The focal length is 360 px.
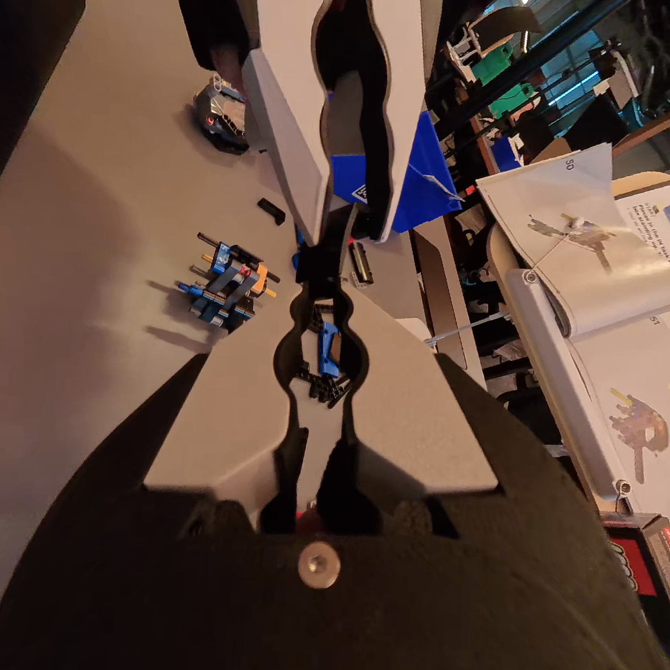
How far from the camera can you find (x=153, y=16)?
1.104 ft

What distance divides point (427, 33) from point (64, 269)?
9.11 inches

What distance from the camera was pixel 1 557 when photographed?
0.159 meters

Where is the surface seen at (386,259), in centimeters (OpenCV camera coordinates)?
(7.8, -11.7, 53.5)

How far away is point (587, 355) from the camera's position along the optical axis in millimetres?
329

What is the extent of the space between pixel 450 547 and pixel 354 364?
0.188 feet

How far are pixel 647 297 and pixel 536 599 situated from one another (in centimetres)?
38.9

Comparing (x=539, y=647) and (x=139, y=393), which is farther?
(x=139, y=393)

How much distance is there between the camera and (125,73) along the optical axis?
290mm

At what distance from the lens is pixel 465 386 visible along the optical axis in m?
0.086

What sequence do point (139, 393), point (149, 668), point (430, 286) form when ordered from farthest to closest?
point (430, 286)
point (139, 393)
point (149, 668)

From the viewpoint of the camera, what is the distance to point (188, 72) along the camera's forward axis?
349 millimetres

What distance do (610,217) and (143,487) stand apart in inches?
18.13

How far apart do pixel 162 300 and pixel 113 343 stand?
47 mm

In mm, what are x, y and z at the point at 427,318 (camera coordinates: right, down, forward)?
(148, -30, 579)

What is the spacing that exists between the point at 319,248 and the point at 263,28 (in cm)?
7.2

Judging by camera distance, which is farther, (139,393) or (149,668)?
(139,393)

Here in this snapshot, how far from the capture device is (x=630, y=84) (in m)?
1.778

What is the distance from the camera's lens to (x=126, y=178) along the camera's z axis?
261 millimetres

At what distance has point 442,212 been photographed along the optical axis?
549 millimetres

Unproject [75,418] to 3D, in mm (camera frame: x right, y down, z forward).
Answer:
(-144, 45, 194)

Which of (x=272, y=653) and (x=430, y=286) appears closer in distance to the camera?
(x=272, y=653)

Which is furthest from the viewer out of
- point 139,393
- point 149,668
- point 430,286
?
point 430,286
